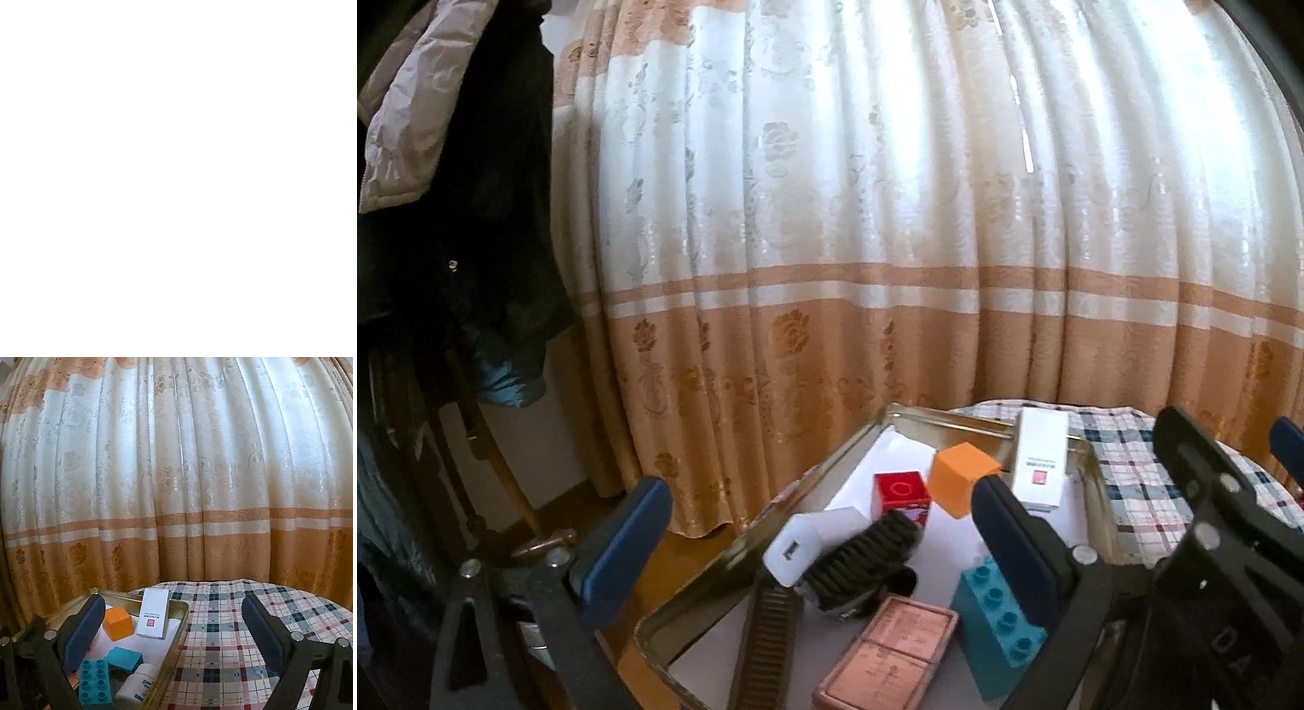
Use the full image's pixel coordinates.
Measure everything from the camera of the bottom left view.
- straight-line distance the plaid tablecloth at (302, 612) to the teal brick at (95, 684) (millimeters): 348
- camera range to the plaid tablecloth at (302, 612) (millimeters): 266
- distance from camera to the orange cube at (118, 623) (millimeters): 240
